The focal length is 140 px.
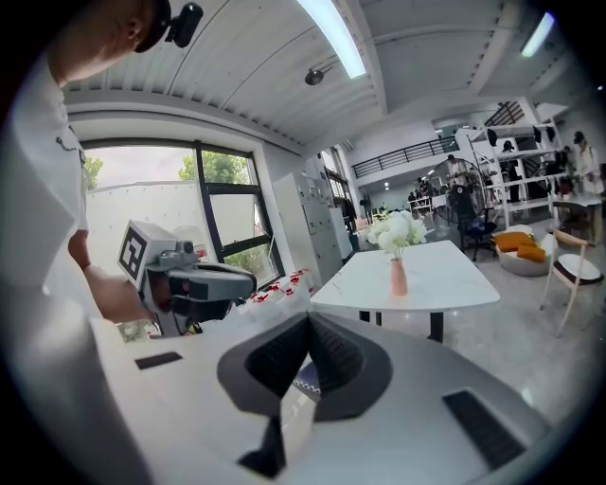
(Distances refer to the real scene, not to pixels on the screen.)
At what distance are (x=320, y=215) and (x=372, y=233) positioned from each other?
6.041ft

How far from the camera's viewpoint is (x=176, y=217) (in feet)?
3.99

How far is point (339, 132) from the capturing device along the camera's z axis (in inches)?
93.44

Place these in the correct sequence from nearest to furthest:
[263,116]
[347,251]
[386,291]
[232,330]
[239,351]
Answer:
[239,351] → [386,291] → [232,330] → [263,116] → [347,251]

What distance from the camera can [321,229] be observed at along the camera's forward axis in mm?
2159

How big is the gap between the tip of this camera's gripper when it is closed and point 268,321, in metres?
1.53

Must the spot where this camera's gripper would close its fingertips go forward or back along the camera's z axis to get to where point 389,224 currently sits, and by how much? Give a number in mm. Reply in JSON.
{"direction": "forward", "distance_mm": 249}

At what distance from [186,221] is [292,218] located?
1.34 m

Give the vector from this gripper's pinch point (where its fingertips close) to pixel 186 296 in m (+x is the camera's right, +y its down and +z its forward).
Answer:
(-0.142, 0.014, 0.028)

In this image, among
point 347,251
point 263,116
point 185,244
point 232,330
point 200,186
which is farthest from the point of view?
point 347,251

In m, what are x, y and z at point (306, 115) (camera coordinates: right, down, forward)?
(-0.044, -2.107, 1.934)

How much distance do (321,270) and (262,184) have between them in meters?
1.64

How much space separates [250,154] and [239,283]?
265.0cm

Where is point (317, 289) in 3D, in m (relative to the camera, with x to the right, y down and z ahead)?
(0.128, 0.712, 2.016)

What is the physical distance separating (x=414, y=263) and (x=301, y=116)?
2655 mm

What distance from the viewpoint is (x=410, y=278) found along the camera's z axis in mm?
527

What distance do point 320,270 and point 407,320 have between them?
4.019ft

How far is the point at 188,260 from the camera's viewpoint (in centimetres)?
17.2

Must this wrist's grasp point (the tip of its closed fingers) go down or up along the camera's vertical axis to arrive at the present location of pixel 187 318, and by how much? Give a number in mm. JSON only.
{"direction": "down", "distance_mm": 60}

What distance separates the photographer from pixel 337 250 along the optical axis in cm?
250.6

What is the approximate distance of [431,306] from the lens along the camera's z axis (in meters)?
0.33

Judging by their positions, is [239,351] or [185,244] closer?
[239,351]

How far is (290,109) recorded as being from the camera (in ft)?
5.64

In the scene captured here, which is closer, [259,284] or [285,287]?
[285,287]

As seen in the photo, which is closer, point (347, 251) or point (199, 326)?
point (199, 326)

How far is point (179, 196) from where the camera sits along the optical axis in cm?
125.3

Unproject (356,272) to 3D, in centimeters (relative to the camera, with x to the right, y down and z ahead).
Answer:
(27.1, 18.0, 77.9)
